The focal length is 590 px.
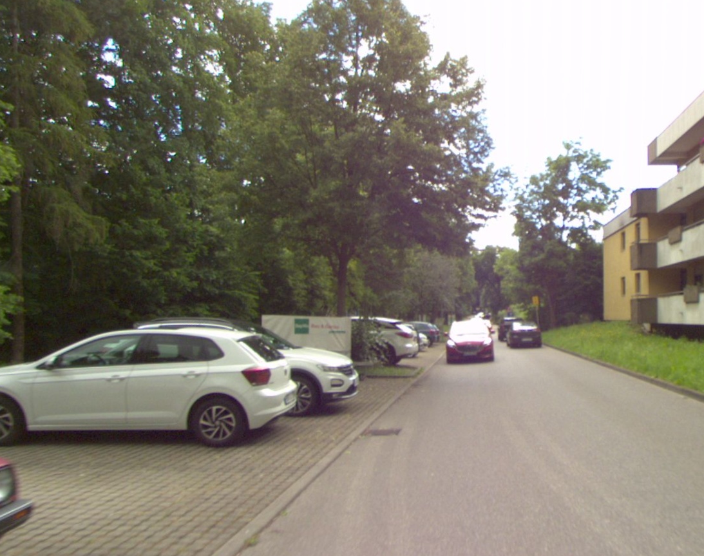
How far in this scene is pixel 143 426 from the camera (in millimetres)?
8339

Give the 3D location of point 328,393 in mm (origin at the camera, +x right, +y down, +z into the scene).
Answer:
(-284, 1860, 9581)

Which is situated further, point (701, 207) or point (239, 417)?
point (701, 207)

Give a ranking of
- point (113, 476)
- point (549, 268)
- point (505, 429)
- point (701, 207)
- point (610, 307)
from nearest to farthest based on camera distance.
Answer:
1. point (113, 476)
2. point (505, 429)
3. point (701, 207)
4. point (610, 307)
5. point (549, 268)

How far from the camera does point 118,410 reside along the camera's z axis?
298 inches

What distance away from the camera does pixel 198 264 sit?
28.4 meters

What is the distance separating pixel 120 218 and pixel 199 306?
460cm

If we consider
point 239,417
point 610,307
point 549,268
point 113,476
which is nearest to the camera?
point 113,476

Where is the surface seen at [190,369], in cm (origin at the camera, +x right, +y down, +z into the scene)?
(-186, 114, 766)

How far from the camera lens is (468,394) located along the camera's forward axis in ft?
42.1

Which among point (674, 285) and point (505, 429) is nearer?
point (505, 429)

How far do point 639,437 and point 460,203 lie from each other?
953 cm

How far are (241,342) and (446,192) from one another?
10.5 meters

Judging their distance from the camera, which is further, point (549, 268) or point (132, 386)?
point (549, 268)

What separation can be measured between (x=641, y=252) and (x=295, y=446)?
79.9 feet

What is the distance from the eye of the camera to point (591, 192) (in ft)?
151

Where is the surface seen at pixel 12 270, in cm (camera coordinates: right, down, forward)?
(-1118, -10, 2320)

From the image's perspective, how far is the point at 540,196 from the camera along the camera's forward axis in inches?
1650

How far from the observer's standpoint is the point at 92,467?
731 centimetres

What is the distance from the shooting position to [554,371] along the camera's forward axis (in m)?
16.7

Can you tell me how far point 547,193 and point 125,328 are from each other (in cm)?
3197

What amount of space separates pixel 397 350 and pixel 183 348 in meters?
12.3

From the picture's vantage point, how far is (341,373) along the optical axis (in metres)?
9.87
